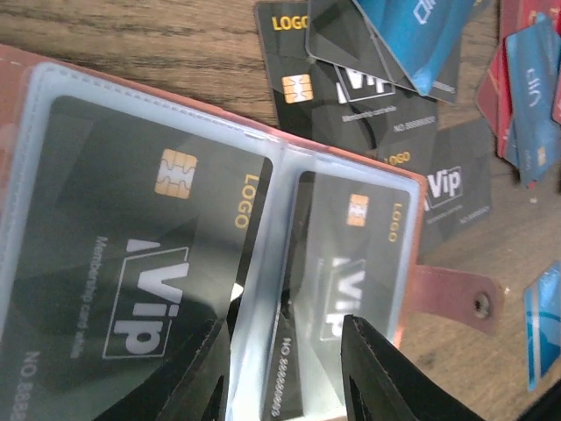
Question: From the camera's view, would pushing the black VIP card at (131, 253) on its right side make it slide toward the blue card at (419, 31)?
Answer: no

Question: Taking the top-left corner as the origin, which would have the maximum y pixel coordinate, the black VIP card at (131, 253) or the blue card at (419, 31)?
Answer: the black VIP card

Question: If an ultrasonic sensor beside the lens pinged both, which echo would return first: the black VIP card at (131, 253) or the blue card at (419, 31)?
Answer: the black VIP card

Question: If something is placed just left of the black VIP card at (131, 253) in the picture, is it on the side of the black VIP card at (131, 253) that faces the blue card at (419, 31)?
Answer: no

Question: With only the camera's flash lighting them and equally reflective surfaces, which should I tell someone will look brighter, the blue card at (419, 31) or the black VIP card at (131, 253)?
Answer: the black VIP card

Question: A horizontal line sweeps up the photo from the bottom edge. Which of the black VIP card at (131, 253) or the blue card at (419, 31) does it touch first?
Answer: the black VIP card

